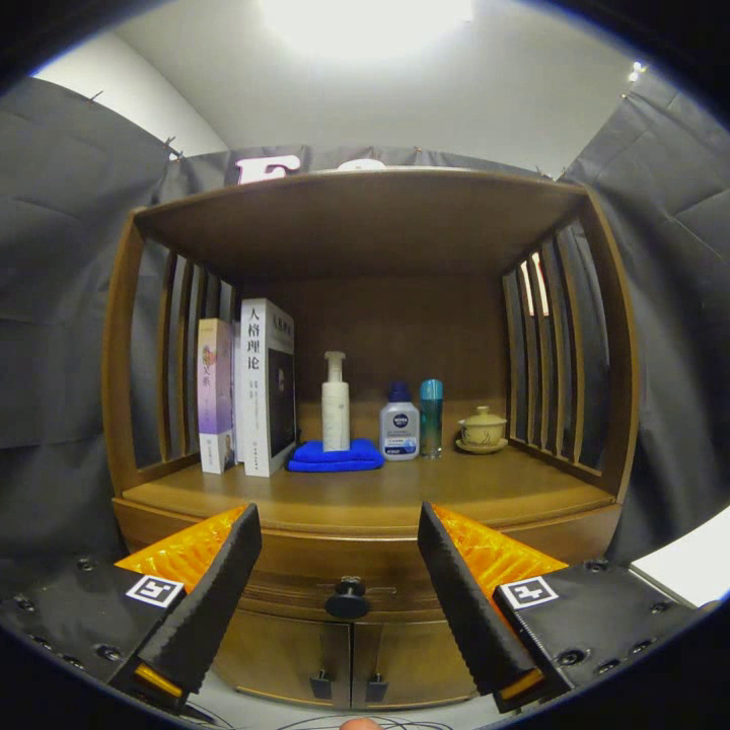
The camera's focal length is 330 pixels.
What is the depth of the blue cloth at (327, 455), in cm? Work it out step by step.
Actual size ≈ 12.3 cm
Endpoints: (291, 458), (379, 453)
Size in the image = √((379 - 291)² + (458 - 453)²) = 88 px
Distance from the camera = focal length · actual size / size in the image = 330 · 12.3 / 88 = 46.1 cm
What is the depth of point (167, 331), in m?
0.40
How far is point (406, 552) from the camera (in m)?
0.25
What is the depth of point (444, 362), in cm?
60.3
